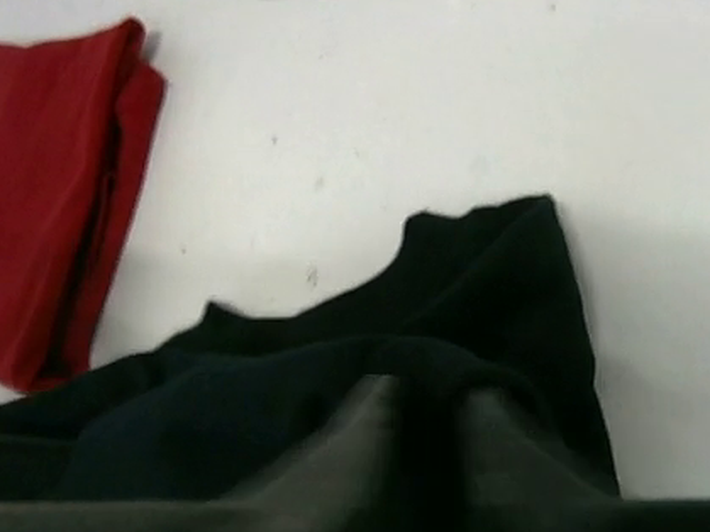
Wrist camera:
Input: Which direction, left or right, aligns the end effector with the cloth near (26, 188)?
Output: left
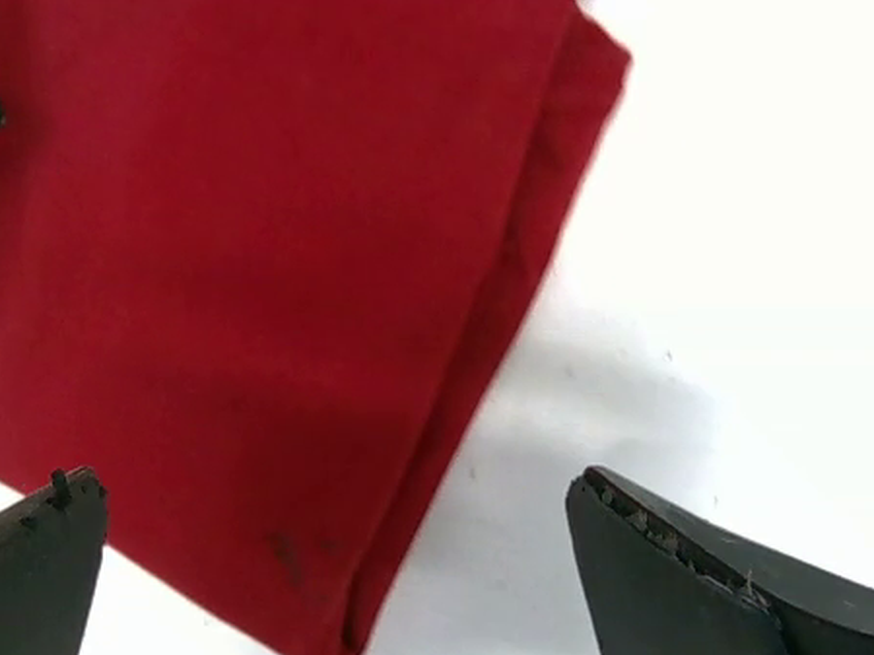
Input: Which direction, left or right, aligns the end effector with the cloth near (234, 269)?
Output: left
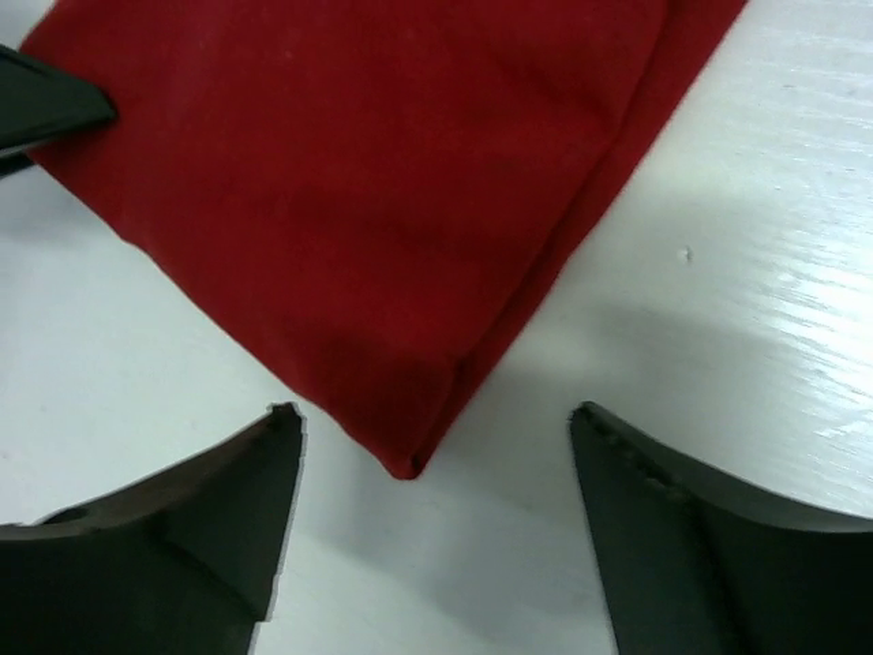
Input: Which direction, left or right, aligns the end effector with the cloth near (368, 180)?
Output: left
